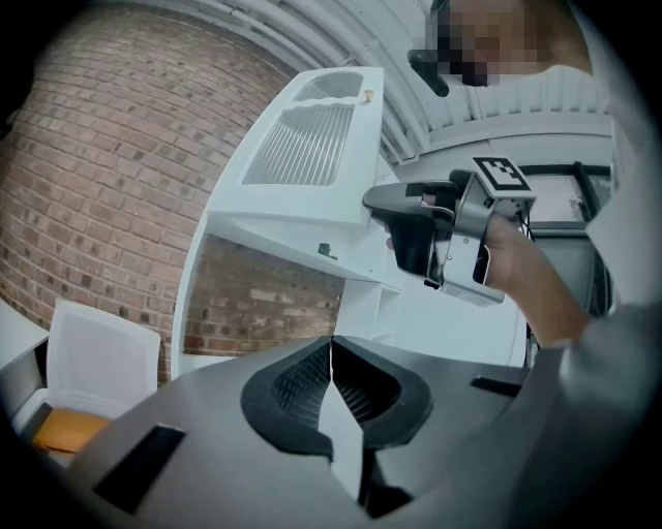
need distance the point at (x=256, y=223) to the point at (x=453, y=354)
Use meters. A rough figure will do. Format: JSON Answer: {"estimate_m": 1.22}
need distance the point at (x=212, y=351) to the point at (x=209, y=329)
Use meters. A rough figure will do. Format: JSON Answer: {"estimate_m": 0.10}
need distance the point at (x=405, y=143) to the point at (x=290, y=373)
Use meters. A rough figure will do. Format: JSON Answer: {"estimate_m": 1.67}
How far away from the viewer does the point at (x=405, y=143) sit (meters)? A rough figure will do. Format: JSON Answer: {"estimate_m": 1.11}
